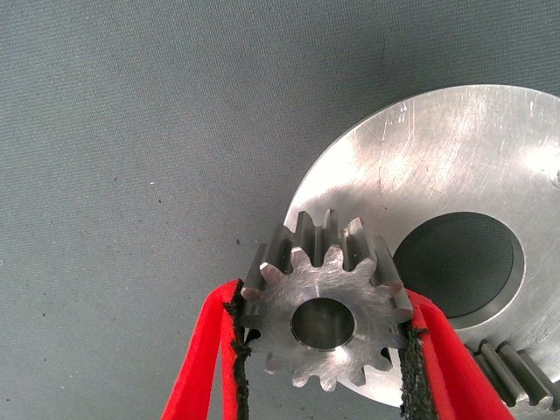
**Question:** Tell me the distance from the camera to the planetary gear. I need it in millimetres. No need to be exact. Answer in a sentence.
**Answer:** From the lens, the planetary gear is about 84 mm away.

**Question:** How wide does the hand have to open to take the planetary gear in millimetres? No need to be exact. Answer in a sentence.
**Answer:** Side to side, the width of the planetary gear is about 36 mm.

